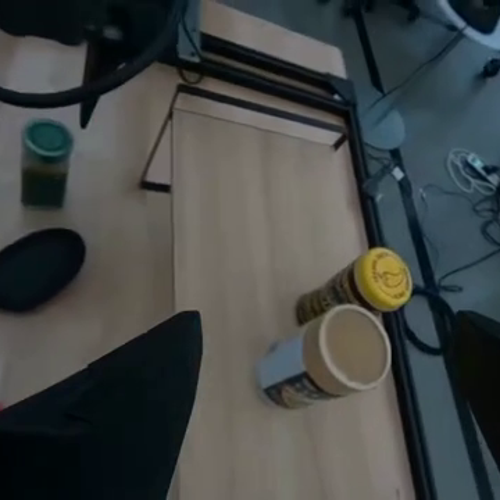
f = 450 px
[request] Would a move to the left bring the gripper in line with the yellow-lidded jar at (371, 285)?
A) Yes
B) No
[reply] B
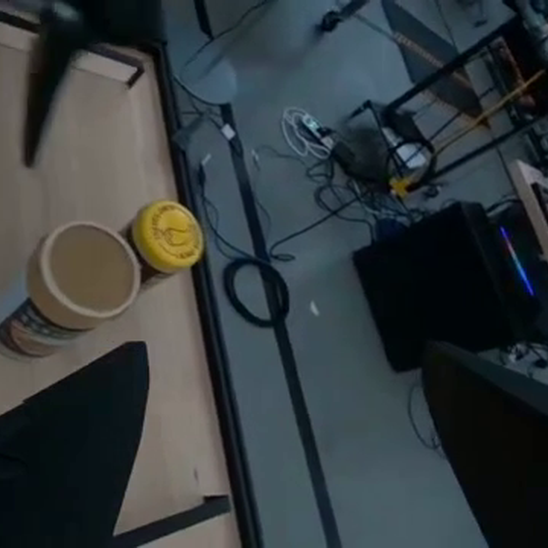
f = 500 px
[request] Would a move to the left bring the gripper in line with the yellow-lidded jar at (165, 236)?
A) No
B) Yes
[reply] B
